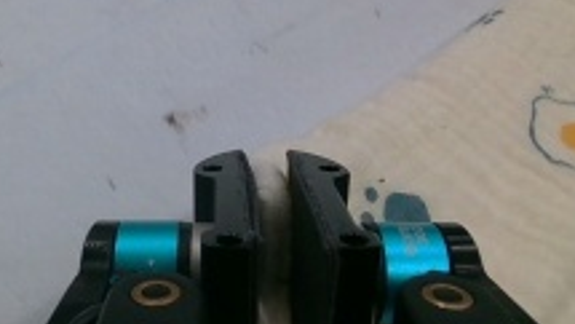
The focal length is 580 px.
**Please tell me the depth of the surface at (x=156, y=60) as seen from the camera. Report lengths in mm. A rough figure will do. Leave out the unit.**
178

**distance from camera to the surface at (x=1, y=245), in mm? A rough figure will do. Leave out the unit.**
134

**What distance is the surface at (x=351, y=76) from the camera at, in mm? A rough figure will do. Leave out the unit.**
189

